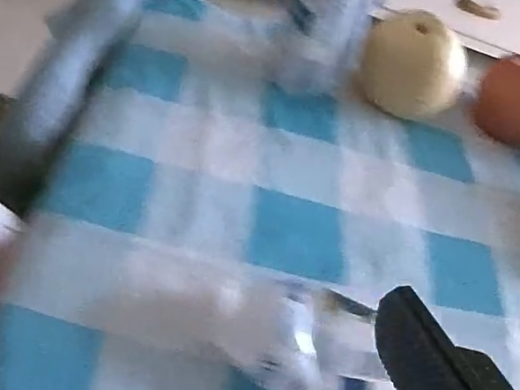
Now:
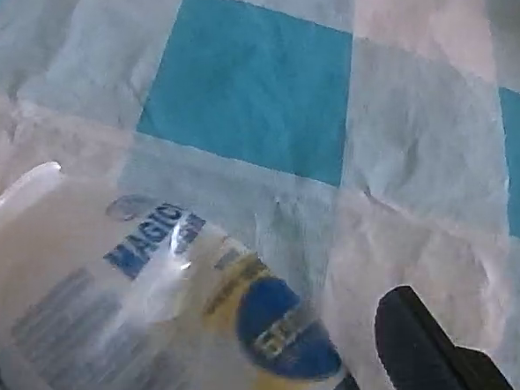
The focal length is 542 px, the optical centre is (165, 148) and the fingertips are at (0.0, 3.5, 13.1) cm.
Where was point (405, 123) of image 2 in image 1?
[373, 252]
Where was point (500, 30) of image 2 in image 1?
[424, 197]
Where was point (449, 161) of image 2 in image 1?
[398, 269]
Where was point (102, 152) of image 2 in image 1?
[234, 275]
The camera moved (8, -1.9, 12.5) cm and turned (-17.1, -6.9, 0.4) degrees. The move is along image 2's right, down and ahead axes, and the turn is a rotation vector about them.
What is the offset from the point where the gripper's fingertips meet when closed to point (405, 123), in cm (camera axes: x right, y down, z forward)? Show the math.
Match in image 1: (373, 252)
Lens distortion: too large to triangulate
Depth by eye ≈ 14.8 cm
Right of the camera ≈ 7.1 cm
Down from the camera ≈ -0.7 cm
From the fingertips = (right, down, depth) − fingertips = (7.1, -0.7, 14.8) − (0.0, 3.5, 13.1) = (7.1, -4.2, 1.7) cm
If I closed now, would that point be between the fingertips? no
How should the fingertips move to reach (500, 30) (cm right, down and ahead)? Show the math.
Match in image 1: (424, 197)
Lens distortion: too large to triangulate
Depth by eye ≈ 17.3 cm
Right of the camera ≈ 12.7 cm
Down from the camera ≈ -4.5 cm
From the fingertips = (right, down, depth) − fingertips = (12.7, -4.5, 17.3) − (0.0, 3.5, 13.1) = (12.7, -8.0, 4.2) cm
If I closed now, would that point be between the fingertips? no
